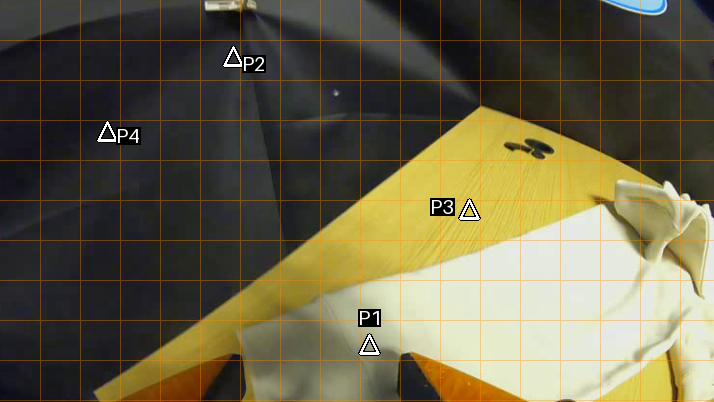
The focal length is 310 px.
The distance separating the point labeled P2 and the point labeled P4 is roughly 25 centimeters.
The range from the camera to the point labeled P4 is 32 centimeters.
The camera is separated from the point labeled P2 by 44 centimeters.
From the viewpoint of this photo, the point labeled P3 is 31 centimeters away.
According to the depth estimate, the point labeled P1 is 17 centimeters from the camera.
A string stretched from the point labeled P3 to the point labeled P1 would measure 20 centimeters.
